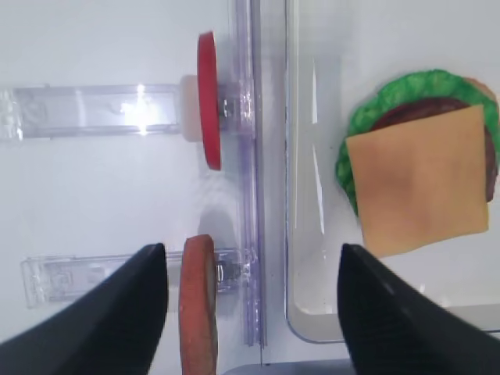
1. For the patty near (430, 107), what's the left/right correction for the gripper?
right 0.115 metres
2. How far should the end effector advance along its axis to be level with the patty near (430, 107)?
0.141 metres
